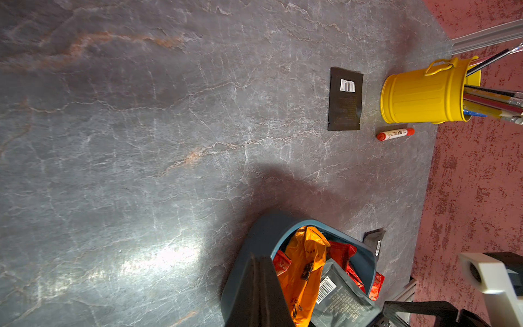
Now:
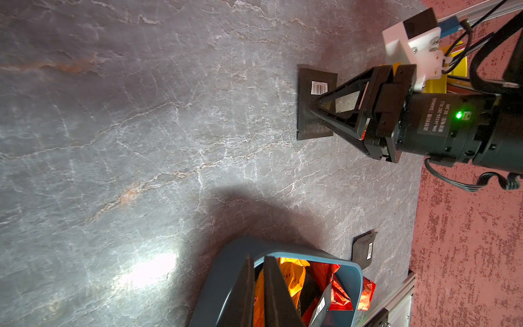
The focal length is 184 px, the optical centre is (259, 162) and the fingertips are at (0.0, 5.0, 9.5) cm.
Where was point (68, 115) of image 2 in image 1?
[158, 81]
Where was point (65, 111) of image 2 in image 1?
[156, 77]
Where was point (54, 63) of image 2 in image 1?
[153, 37]
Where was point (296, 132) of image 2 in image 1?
[326, 124]
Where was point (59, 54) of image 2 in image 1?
[157, 31]
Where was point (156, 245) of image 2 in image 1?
[207, 205]
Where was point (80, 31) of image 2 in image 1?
[174, 14]
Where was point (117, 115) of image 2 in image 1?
[192, 87]
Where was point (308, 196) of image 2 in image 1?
[330, 185]
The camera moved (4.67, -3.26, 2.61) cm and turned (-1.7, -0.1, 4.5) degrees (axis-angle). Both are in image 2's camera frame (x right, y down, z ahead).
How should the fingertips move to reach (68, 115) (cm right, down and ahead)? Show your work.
Match in image 1: (158, 81)
Lens distortion: small
With the camera's turn undone = (158, 81) rotated by (1.7, 0.1, -4.5) degrees = (151, 83)
Disparity in x = 151 − 68 = 83 px
Pixels from centre = 151 − 259 = -108 px
Depth = (focal length × move right − pixels from centre × move ahead) / disparity = (184 × 4.67 − (-108) × 2.61) / 83 = (859.28 − (-281.88)) / 83 = 1141.16 / 83 = 13.7 cm
Right of the camera ≈ -14.3 cm
Down from the camera ≈ -3.3 cm
Offset = (right, down, depth) − fingertips = (-14.3, -3.3, 13.7) − (0.0, 5.0, 9.5) = (-14.3, -8.3, 4.2) cm
Would the fingertips close on that exact spot? no
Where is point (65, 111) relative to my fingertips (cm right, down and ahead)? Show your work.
Match in image 1: (156, 77)
Lens distortion: small
With the camera's turn undone = (156, 77) rotated by (1.7, 0.1, -4.5) degrees = (148, 79)
Disparity in x = 148 − 65 = 83 px
Pixels from centre = 148 − 259 = -111 px
Depth = (focal length × move right − pixels from centre × move ahead) / disparity = (184 × 4.67 − (-111) × 2.61) / 83 = (859.28 − (-289.71)) / 83 = 1148.99 / 83 = 13.8 cm
Right of the camera ≈ -14.6 cm
Down from the camera ≈ -3.6 cm
Offset = (right, down, depth) − fingertips = (-14.6, -3.6, 13.8) − (0.0, 5.0, 9.5) = (-14.6, -8.6, 4.3) cm
Would the fingertips close on that exact spot? no
